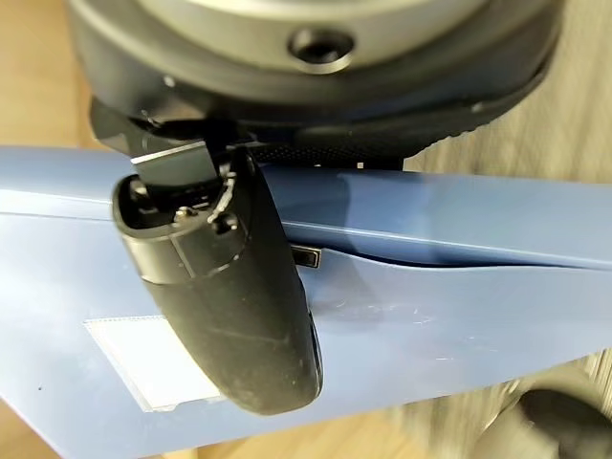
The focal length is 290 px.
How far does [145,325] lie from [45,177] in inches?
2.25

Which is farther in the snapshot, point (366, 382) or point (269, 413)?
point (366, 382)

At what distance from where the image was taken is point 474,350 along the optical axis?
4.86 inches

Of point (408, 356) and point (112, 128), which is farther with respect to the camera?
point (408, 356)

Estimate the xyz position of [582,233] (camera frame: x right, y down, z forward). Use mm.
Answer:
(94, -2, 97)

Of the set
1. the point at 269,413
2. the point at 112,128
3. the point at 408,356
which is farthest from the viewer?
the point at 408,356

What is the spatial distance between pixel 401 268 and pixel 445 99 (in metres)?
0.053

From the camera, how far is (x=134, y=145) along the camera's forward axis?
0.056 metres

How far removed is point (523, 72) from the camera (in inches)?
1.97

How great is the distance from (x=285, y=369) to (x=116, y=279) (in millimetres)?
61

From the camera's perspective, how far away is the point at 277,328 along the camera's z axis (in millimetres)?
72

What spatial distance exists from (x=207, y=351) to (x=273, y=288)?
0.072ft

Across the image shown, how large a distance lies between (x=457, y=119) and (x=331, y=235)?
4.4 cm

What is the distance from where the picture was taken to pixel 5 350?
11.2cm

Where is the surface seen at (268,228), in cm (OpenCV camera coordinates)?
(-0.9, -0.3, 6.7)

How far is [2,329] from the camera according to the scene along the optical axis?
0.344 feet

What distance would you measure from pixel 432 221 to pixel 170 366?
11.9 centimetres

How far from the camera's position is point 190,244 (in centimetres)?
5.4

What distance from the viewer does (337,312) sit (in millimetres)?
105

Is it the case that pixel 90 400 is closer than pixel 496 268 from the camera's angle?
No

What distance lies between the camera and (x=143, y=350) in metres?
0.114

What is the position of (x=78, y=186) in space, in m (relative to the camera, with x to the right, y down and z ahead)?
(-0.062, -0.014, 0.079)

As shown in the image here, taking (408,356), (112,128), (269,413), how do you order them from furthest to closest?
(408,356) → (269,413) → (112,128)
